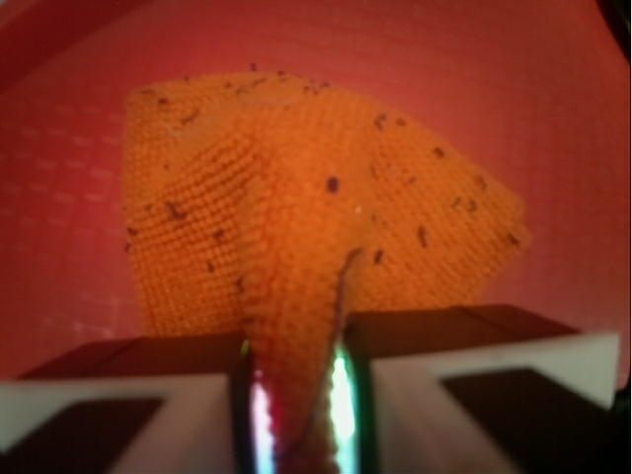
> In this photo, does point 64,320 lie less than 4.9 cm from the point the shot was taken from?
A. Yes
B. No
B
